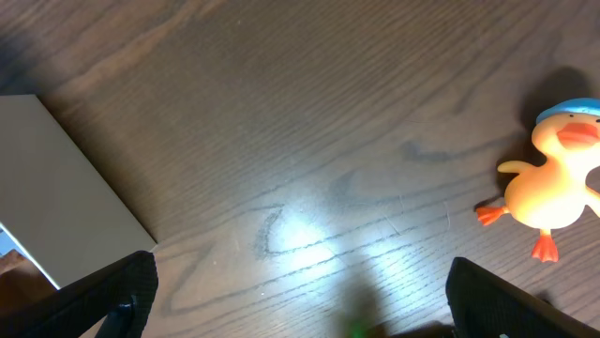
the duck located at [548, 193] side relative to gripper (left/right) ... Right.
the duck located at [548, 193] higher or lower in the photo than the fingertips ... Higher.
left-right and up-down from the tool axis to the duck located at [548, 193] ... 0.191 metres right and 0.042 metres down.
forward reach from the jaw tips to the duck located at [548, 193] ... 0.130 metres.
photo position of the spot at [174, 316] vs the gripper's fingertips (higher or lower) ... Lower.
